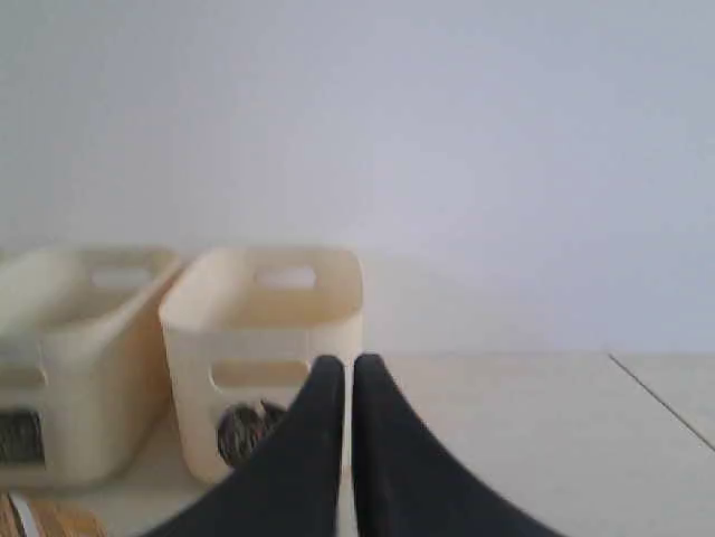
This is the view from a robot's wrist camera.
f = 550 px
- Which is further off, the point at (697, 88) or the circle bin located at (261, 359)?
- The point at (697, 88)
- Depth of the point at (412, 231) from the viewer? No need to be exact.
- 66 cm
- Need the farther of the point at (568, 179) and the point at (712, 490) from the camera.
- The point at (568, 179)
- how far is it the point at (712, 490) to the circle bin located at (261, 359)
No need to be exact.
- 39 cm
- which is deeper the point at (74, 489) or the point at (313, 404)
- The point at (74, 489)
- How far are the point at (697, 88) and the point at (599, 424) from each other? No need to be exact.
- 38 cm
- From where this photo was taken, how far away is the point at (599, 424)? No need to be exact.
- 56 cm
